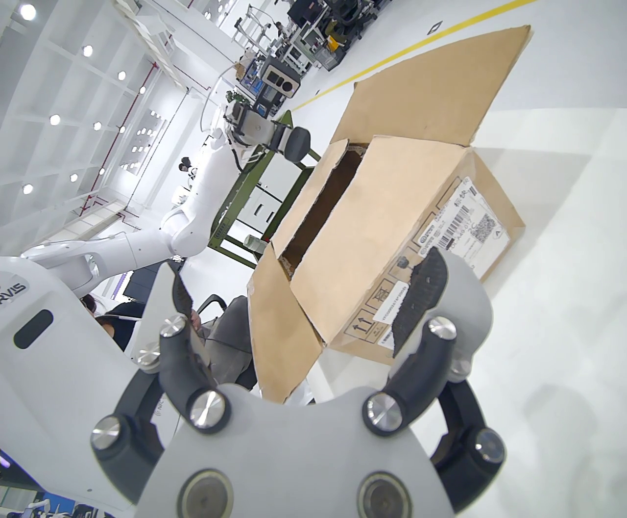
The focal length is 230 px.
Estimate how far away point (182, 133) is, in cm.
573.2
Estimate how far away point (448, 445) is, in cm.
6.2
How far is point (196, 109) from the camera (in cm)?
569.2
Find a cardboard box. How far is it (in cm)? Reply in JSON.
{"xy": [399, 184], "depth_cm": 24.1}
